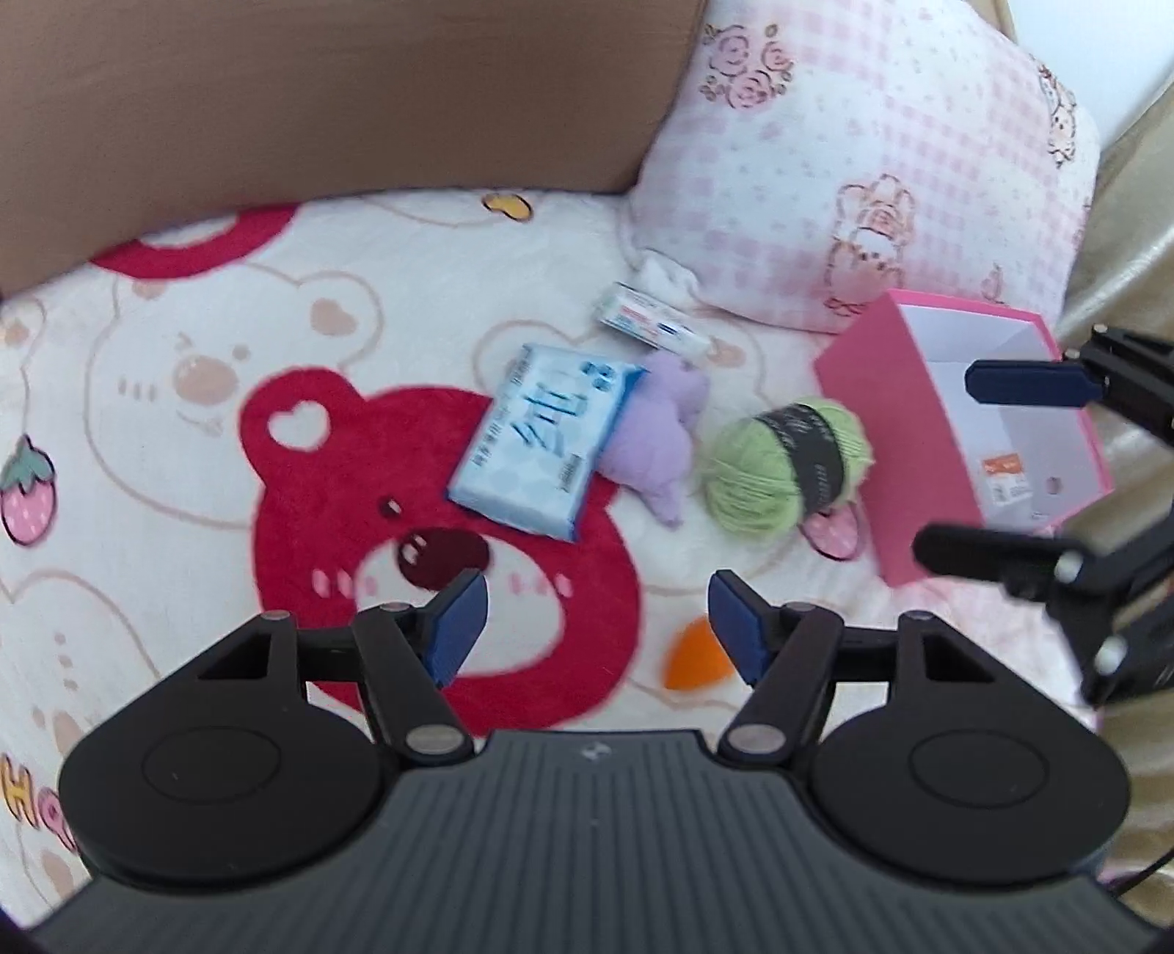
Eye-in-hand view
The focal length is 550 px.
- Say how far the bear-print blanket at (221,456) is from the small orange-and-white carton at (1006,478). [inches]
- 25.1 inches
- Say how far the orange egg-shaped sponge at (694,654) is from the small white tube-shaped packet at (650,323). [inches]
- 8.6 inches
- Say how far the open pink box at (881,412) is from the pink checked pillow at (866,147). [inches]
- 8.7 inches
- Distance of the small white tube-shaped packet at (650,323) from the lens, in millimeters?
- 369 millimeters
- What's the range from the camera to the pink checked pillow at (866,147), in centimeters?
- 36.1 centimeters
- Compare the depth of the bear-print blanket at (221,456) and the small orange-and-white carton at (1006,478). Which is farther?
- the small orange-and-white carton
